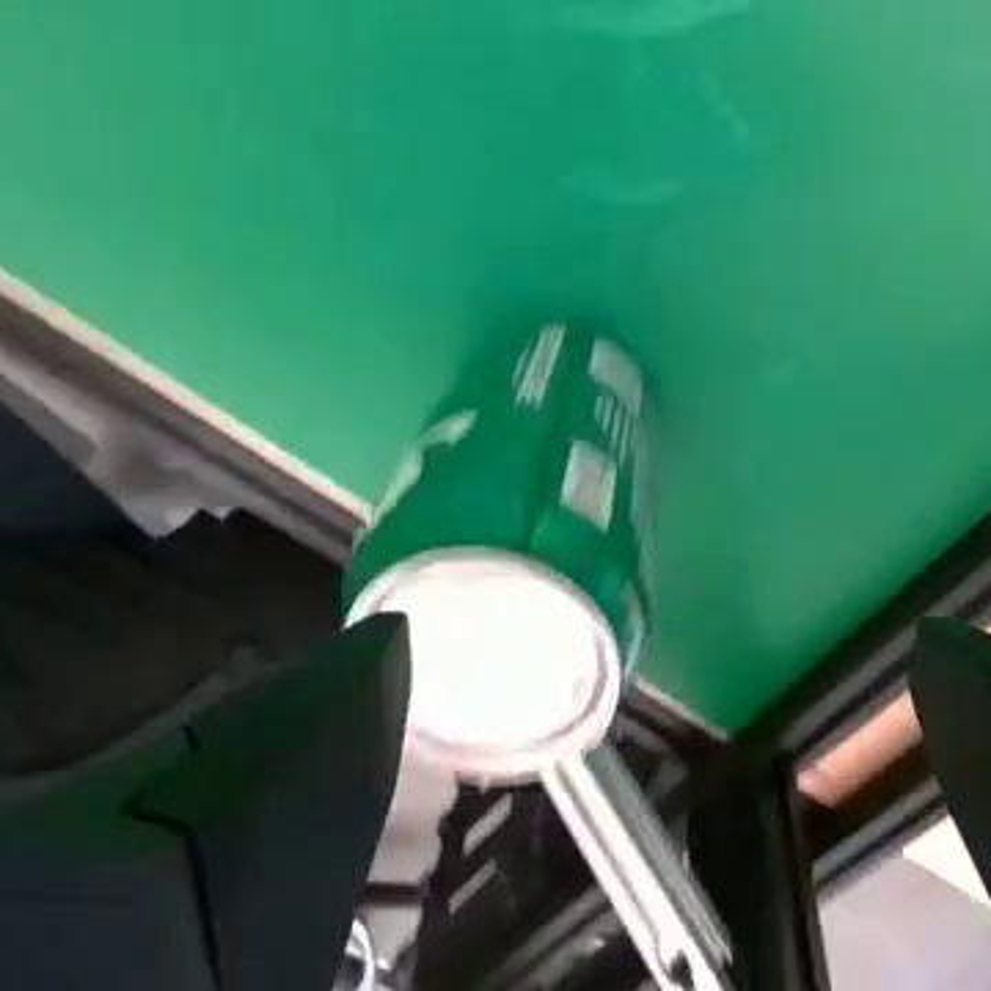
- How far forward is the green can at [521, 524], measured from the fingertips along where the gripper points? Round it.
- about 6 cm
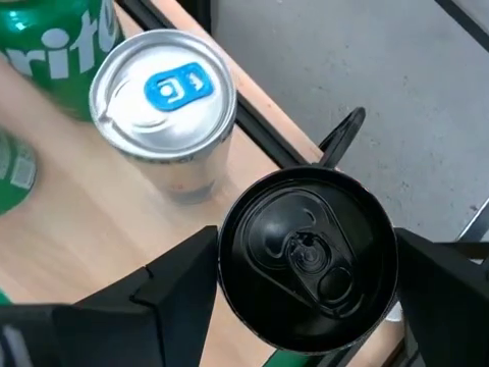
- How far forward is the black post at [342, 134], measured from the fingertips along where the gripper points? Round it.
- about 19 cm
